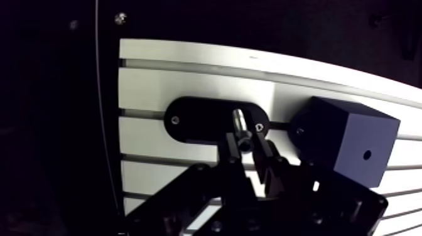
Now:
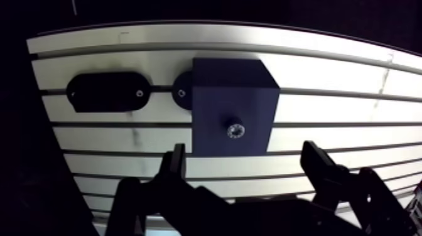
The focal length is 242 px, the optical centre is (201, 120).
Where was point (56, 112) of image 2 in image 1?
[133, 142]
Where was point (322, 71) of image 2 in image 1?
[401, 117]
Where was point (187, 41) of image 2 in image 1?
[310, 77]
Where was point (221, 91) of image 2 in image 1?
[366, 120]
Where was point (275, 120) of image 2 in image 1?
hidden
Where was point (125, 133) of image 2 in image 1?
hidden
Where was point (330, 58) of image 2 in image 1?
[406, 105]
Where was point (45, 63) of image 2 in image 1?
[137, 74]
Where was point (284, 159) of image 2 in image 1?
hidden
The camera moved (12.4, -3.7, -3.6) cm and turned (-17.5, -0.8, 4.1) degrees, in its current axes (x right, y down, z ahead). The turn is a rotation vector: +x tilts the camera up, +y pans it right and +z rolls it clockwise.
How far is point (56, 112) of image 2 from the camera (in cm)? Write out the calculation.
Match in image 1: (133, 142)
Lens distortion: too large to triangulate
Depth by eye ≈ 28.0 cm
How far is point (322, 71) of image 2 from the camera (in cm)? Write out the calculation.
Match in image 1: (401, 117)
Lens distortion: too large to triangulate
Depth by eye ≈ 26.0 cm
